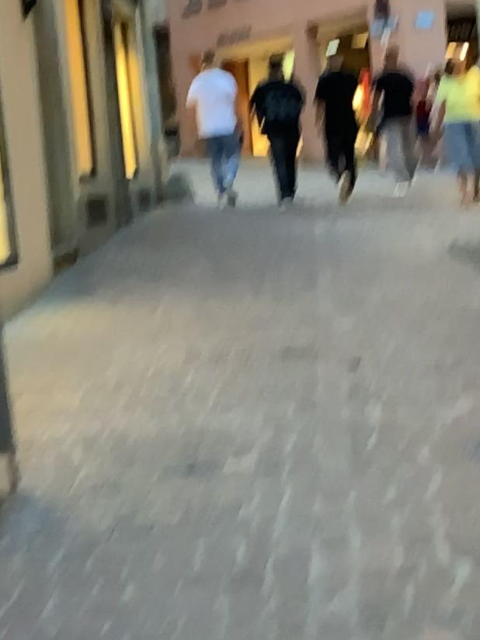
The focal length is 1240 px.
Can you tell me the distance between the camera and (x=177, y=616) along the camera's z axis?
3199 mm

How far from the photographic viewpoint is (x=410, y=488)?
4071 millimetres

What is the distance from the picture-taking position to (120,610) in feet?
10.7

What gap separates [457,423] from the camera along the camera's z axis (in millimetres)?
4751
